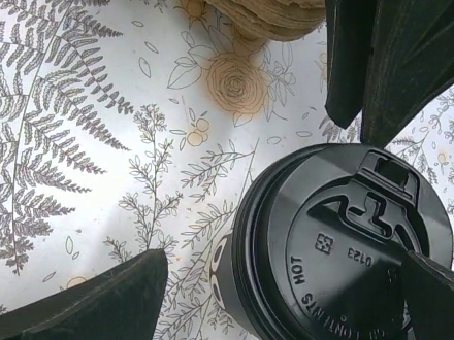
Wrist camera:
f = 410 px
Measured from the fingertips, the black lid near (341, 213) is 2.7 cm away.
